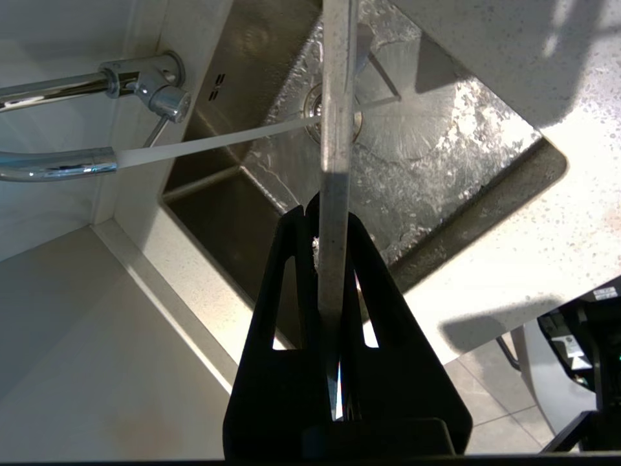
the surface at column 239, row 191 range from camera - 32.2 in
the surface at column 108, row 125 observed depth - 25.8 in
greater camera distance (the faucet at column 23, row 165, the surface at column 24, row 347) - the surface at column 24, row 347
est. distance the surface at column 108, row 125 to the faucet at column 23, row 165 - 13.7 in
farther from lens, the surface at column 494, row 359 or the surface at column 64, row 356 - the surface at column 494, row 359
